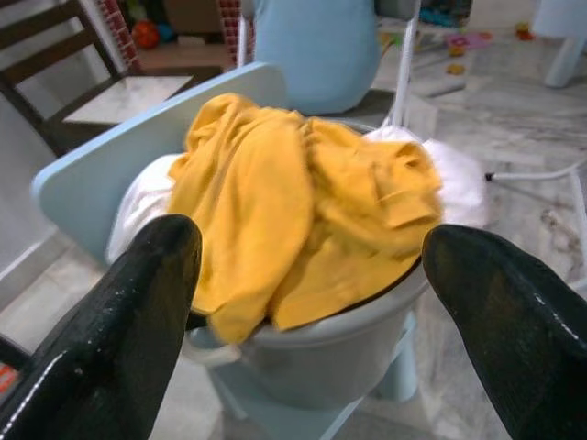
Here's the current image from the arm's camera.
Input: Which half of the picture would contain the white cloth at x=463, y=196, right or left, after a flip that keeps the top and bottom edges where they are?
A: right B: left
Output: B
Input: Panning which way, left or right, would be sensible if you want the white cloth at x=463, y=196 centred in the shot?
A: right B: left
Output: A
